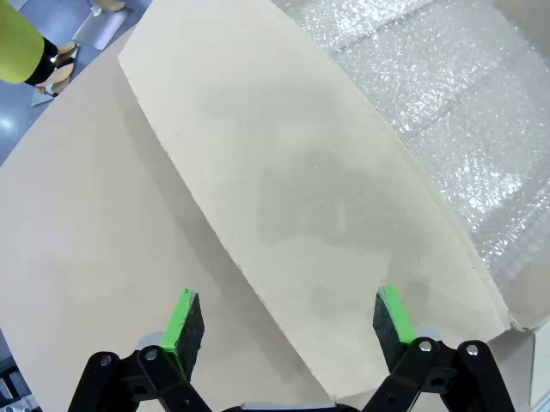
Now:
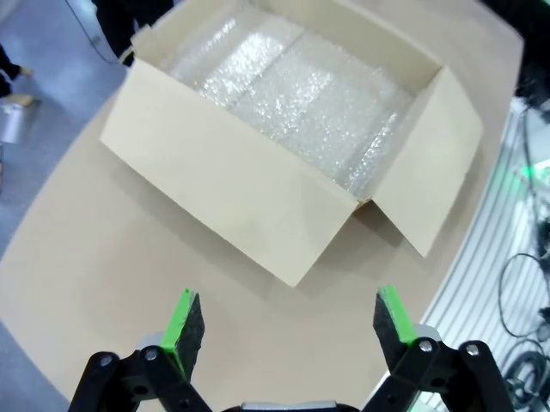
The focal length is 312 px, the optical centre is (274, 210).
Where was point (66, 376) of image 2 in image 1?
[19, 345]
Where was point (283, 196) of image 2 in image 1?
[382, 264]
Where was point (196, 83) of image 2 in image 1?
[289, 5]
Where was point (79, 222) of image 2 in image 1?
[69, 167]
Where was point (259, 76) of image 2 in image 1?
[393, 23]
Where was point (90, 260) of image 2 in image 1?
[68, 224]
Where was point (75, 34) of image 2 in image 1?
out of view
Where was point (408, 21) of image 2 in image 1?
out of view
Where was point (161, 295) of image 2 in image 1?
[139, 312]
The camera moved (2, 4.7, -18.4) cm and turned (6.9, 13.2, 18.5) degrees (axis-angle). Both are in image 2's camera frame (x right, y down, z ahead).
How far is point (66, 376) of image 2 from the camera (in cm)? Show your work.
Match in image 1: (19, 345)
Lens distortion: too large to triangulate
Depth by eye ≈ 35.5 cm
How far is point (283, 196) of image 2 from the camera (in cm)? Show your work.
Match in image 1: (382, 264)
Lens distortion: too large to triangulate
Depth by eye ≈ 34.1 cm
